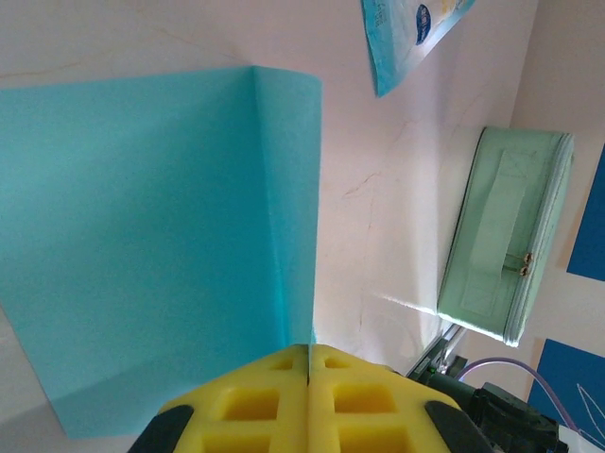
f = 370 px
1. i need the depth for the spot at (51,224)
Report lengths in cm. Answer in JSON.
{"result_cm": 9.6}
2. Can you tell how far the spot at (547,236) is from the camera? Report lengths in cm. Answer in JSON.
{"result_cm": 44.4}
3. What's the depth to the spot at (461,182)? Report lengths in cm. Answer in JSON.
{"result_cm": 42.2}
4. Taking 4.2 centimeters as the threshold, is the spot at (324,349) beyond it from the camera? Answer in JSON.
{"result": true}
